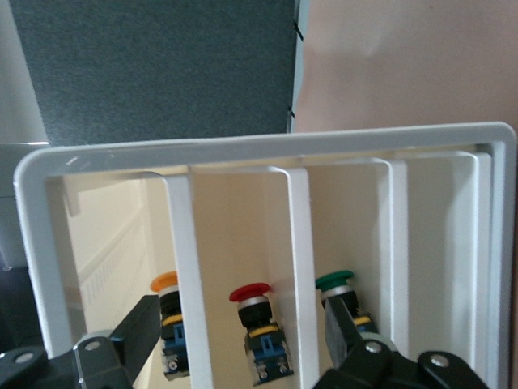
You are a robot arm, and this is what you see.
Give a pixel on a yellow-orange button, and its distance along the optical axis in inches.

(168, 312), 10.3 inches

